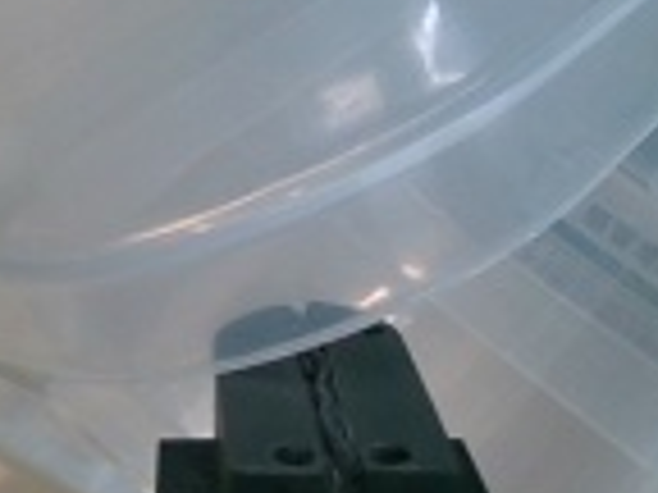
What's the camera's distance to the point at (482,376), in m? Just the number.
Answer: 0.362
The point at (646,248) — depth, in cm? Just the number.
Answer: 34.2
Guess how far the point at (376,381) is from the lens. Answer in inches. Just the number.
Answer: 3.8
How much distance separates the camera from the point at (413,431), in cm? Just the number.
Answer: 8.7
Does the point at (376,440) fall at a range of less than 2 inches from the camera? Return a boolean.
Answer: False
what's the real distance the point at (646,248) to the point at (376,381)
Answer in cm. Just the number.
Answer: 26.5
